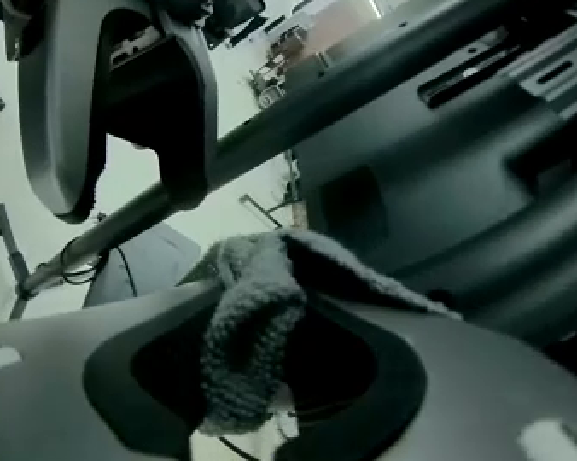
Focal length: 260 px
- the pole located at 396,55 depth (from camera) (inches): 8
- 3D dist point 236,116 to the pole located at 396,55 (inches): 113
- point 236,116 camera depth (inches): 107
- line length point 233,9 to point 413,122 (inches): 97
